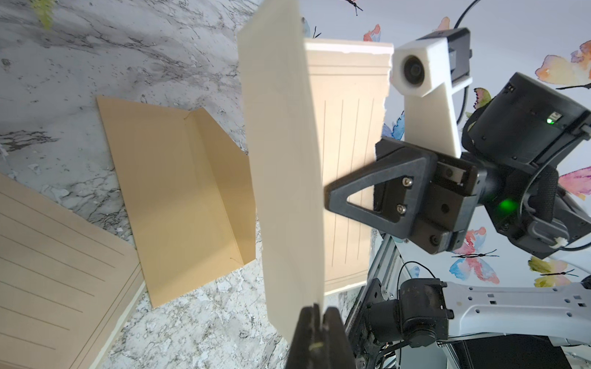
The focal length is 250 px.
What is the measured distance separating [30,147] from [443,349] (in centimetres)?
96.5

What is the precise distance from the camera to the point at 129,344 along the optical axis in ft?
0.743

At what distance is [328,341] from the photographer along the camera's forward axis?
74mm

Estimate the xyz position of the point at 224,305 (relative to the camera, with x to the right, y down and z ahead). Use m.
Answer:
(-0.081, 0.132, 0.298)

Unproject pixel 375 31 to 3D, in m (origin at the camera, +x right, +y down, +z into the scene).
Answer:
(0.214, -0.380, 0.627)

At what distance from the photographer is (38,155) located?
0.232 meters

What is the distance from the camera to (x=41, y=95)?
250 mm

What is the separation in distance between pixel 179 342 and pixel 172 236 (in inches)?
3.90

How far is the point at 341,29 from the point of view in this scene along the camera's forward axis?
0.670 meters

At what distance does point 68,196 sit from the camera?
236mm

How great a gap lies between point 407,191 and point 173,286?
0.245 meters

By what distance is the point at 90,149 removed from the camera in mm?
262

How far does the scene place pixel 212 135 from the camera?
1.182 ft

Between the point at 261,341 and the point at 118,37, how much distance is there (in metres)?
0.405

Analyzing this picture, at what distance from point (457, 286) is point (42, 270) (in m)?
0.502

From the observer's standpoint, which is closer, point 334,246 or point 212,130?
point 334,246

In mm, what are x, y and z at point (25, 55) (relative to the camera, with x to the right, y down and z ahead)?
(-255, -116, 254)

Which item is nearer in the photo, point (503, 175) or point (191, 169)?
point (503, 175)

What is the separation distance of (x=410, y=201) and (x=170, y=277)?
0.245m

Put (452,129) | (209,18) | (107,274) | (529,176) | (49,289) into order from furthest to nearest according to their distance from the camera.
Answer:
(209,18) → (107,274) → (49,289) → (529,176) → (452,129)

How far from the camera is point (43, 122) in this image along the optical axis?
0.243 m

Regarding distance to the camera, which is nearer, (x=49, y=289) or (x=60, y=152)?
(x=49, y=289)

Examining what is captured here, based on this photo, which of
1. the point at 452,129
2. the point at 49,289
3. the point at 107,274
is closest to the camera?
the point at 452,129
